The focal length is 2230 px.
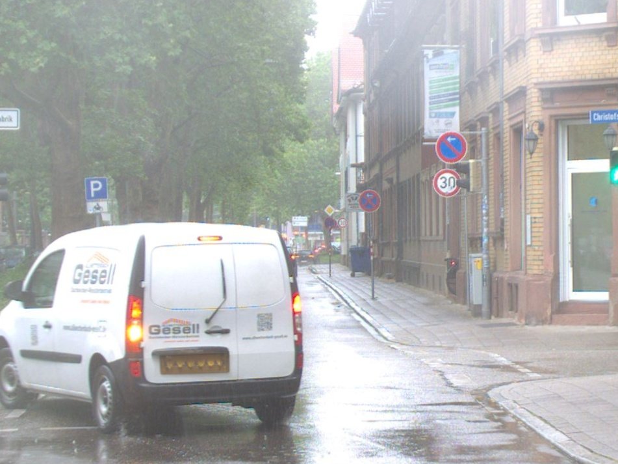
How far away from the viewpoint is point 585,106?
120ft

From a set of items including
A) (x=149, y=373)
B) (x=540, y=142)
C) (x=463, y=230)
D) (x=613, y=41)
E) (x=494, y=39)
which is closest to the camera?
(x=149, y=373)

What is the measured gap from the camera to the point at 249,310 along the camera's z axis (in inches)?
747

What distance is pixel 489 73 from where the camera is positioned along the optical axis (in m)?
47.8

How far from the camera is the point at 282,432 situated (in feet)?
62.0

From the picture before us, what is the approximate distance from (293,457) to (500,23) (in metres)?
28.1

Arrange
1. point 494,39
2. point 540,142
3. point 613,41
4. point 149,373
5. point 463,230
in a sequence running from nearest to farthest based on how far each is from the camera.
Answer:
point 149,373 → point 613,41 → point 540,142 → point 494,39 → point 463,230

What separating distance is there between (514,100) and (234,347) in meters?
23.5

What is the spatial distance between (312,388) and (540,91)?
19.7m

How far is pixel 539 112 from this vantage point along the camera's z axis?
3851cm

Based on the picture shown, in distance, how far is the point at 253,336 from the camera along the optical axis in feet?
62.2

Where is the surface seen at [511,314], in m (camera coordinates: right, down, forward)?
(3.74, 1.51, 40.97)

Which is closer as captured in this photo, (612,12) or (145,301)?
(145,301)

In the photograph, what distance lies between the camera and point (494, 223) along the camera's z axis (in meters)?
48.8

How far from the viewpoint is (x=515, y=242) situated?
4349cm

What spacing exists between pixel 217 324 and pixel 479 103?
104ft

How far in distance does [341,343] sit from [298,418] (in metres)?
0.95

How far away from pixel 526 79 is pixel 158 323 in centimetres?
2311

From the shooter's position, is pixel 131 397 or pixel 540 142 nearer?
pixel 131 397

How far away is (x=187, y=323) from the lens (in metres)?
18.8

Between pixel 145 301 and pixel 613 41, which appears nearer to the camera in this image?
pixel 145 301

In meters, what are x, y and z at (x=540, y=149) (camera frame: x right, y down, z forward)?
(4.18, -1.47, 40.06)

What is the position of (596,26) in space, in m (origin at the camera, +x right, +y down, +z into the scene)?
(4.69, -3.33, 36.34)
